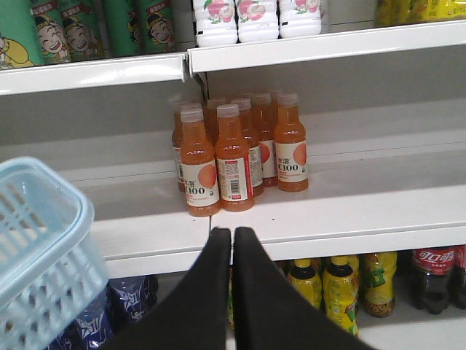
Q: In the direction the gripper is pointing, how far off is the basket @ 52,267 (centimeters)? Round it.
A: The basket @ 52,267: 18 cm.
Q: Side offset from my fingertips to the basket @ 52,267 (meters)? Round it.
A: My estimate is 0.16 m left.
